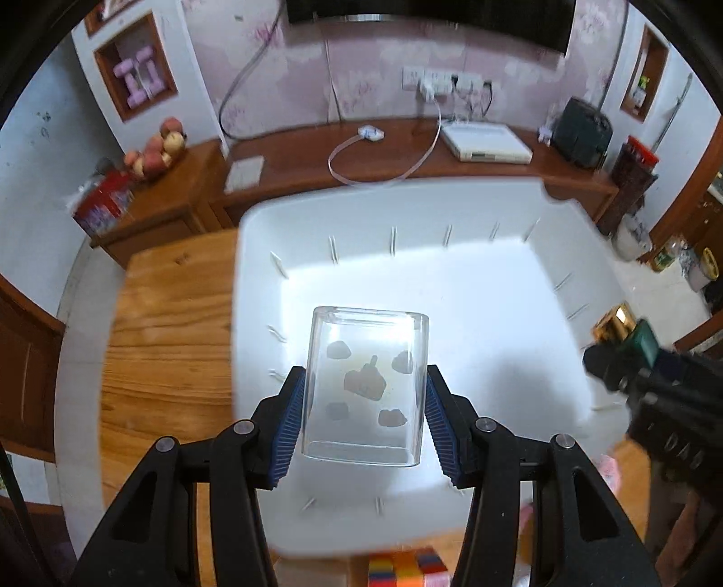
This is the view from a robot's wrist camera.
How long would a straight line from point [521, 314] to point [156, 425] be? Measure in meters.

About 0.38 meters

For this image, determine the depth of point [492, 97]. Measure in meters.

About 0.84 meters

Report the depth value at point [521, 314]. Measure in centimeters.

About 24 centimeters

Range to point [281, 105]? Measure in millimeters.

About 835 millimeters

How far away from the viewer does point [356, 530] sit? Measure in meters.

About 0.16 meters

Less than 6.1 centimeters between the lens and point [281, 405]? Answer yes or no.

No

